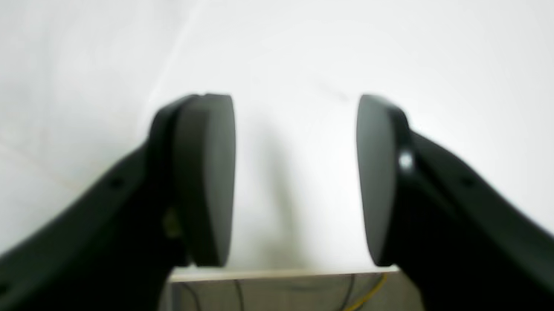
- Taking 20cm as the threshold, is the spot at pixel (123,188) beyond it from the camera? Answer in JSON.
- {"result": false}
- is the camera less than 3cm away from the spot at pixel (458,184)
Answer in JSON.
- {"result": false}
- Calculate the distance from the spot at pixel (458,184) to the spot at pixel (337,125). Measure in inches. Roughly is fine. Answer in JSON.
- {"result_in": 5}
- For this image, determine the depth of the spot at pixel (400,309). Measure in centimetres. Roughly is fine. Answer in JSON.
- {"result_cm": 89}
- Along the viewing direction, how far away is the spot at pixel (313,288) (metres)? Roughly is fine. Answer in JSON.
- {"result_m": 0.91}
